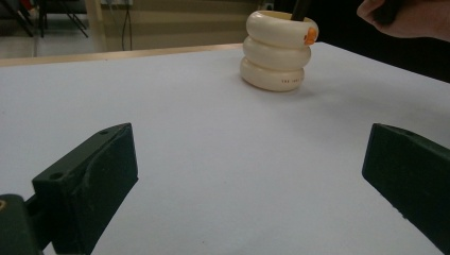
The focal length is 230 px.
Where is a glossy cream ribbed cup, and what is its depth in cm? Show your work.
Position in the image: (278, 40)
Endpoints: (244, 42), (309, 59)
Apparent size = sqrt((309 - 244)^2 + (59 - 42)^2) = 67 px
Real size: about 9.6 cm
Distance from the camera = focal length * real size / apparent size = 230 * 9.6 / 67 = 33.0 cm
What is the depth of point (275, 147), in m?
0.235
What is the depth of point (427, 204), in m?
0.070
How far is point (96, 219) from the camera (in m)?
0.067
